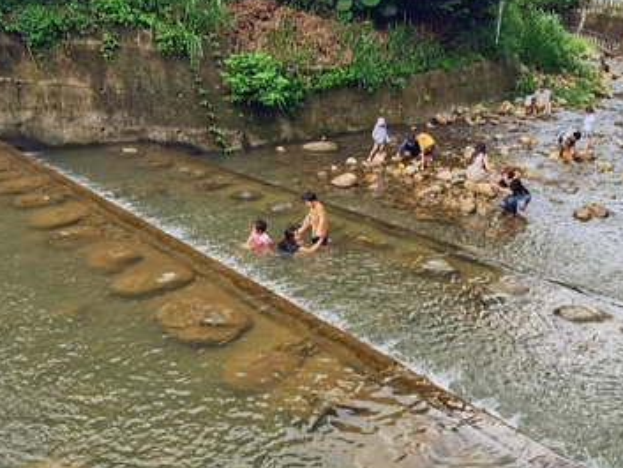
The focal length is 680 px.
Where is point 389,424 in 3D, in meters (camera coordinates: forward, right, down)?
(4.90, 0.56, 1.37)

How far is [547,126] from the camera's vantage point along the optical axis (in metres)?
17.7

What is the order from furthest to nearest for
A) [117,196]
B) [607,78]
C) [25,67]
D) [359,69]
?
[607,78] → [359,69] → [25,67] → [117,196]

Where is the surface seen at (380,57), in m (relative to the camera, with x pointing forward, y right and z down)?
(16.54, 1.66, -4.26)

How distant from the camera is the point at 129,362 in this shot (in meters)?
5.65

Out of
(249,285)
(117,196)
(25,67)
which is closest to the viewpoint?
(249,285)

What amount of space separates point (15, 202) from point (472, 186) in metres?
7.25

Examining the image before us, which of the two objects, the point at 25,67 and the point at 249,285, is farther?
the point at 25,67

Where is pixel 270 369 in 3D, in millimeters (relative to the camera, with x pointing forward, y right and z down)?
(5505, -330, 1101)

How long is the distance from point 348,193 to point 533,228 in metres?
3.17

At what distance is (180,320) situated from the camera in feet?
20.4

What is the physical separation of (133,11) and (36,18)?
187 centimetres

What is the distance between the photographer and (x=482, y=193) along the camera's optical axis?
11.6 m

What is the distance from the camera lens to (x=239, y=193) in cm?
1109

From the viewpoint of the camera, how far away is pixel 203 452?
4.62 meters

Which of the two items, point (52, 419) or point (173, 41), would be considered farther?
point (173, 41)

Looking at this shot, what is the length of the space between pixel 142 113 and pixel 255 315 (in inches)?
349

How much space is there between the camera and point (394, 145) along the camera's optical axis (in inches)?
592

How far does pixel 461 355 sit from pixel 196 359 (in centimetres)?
244

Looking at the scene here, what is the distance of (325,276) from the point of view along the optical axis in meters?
8.10

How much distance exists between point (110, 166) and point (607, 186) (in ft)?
29.9

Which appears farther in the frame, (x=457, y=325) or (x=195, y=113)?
(x=195, y=113)

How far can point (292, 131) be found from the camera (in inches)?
588
